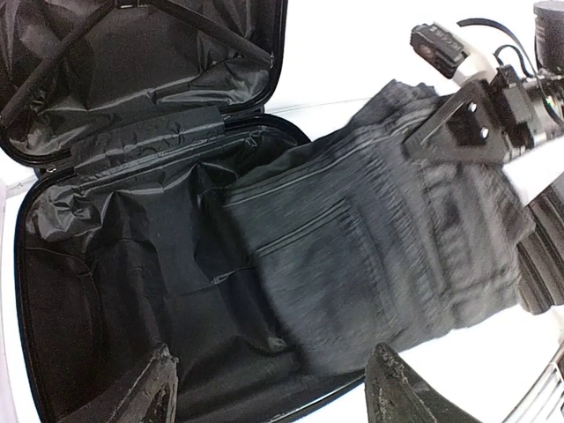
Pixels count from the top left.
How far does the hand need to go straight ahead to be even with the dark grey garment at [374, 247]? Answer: 5.2 inches
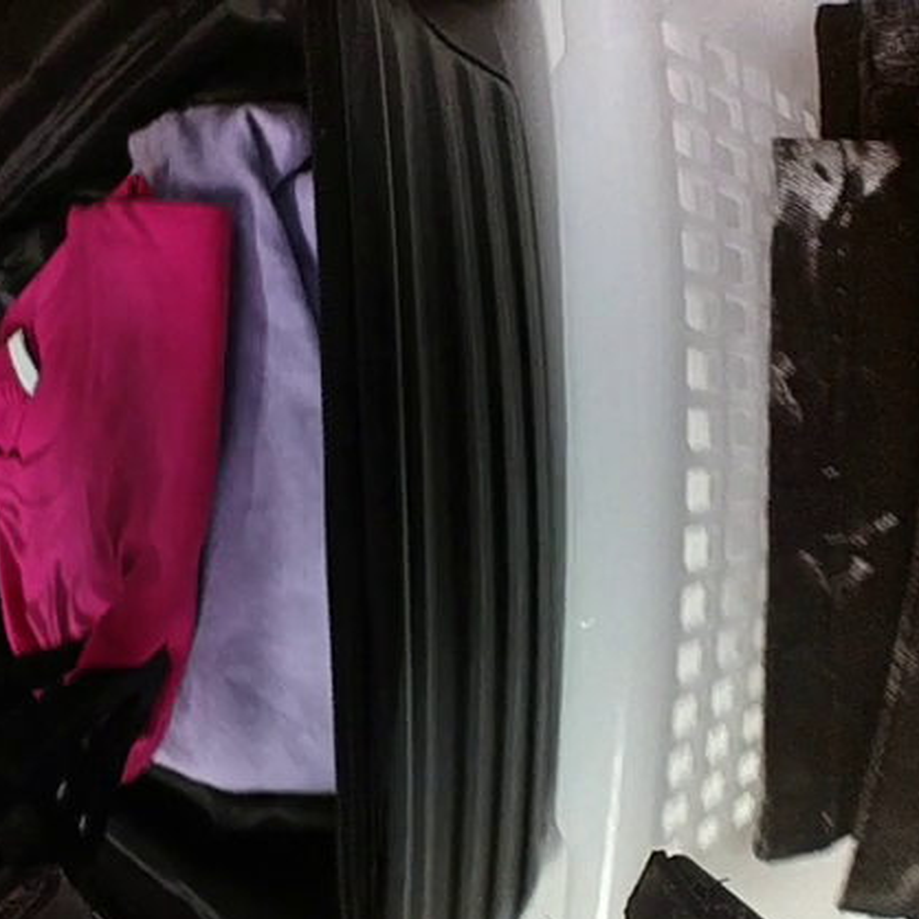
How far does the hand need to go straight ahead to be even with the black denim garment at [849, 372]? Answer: 2.4 inches
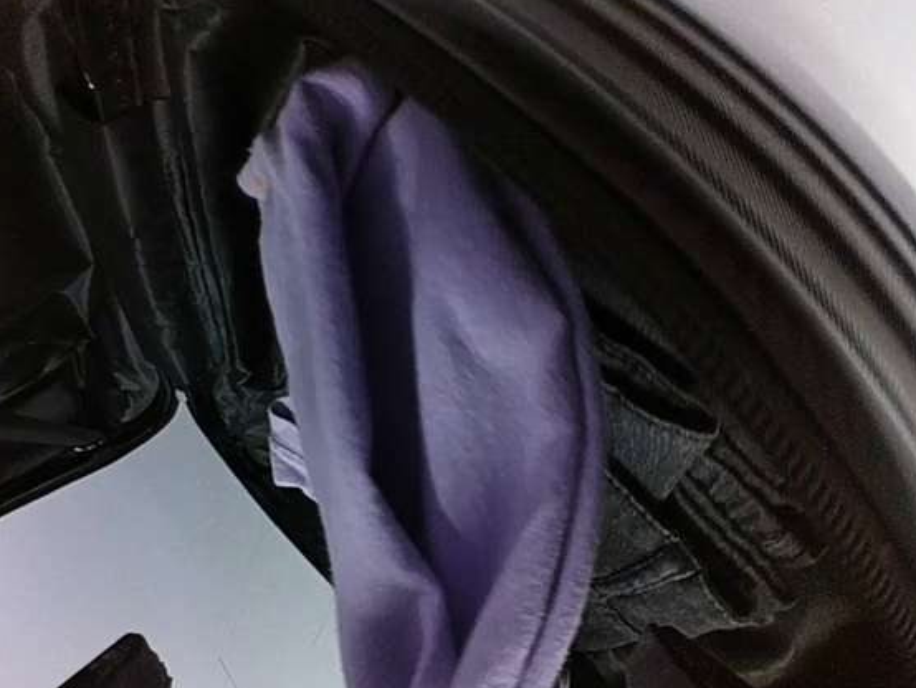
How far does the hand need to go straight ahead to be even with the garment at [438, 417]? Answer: 1.4 inches
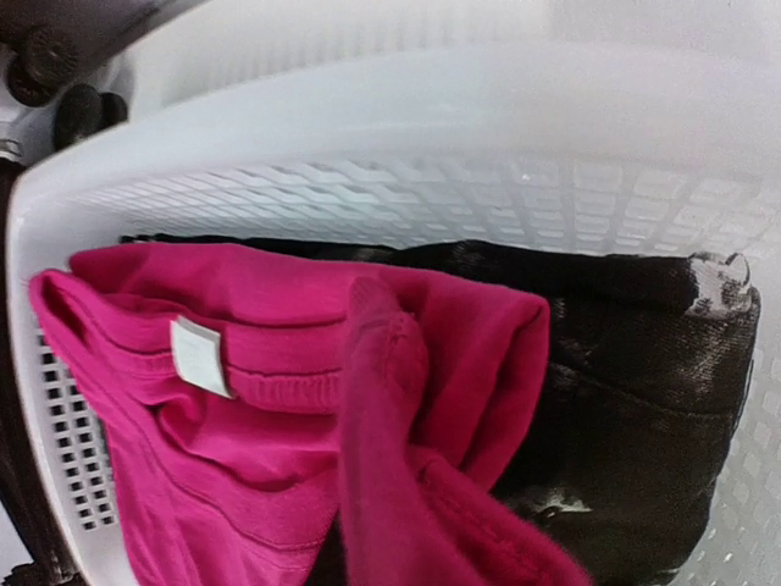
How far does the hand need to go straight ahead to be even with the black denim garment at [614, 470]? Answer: 0.3 inches
